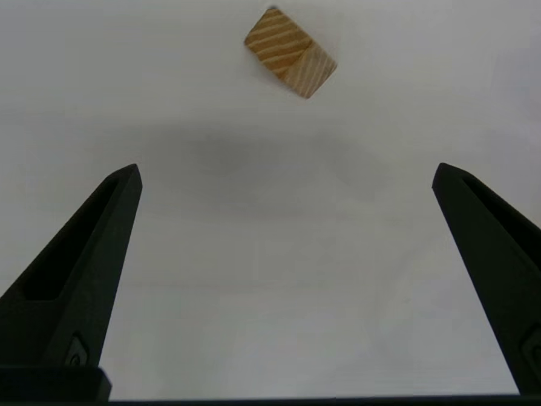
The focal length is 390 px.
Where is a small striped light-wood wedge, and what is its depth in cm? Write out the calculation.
Position in the image: (286, 49)
Edges: (256, 23), (323, 82)
Size in the image = √((323 - 256)² + (82 - 23)²) = 89 px
True size ≈ 4.7 cm
Depth = focal length × true size / size in the image = 390 × 4.7 / 89 = 20.6 cm
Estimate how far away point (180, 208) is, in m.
0.249
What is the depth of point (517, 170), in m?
0.249
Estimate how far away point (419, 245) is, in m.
0.271
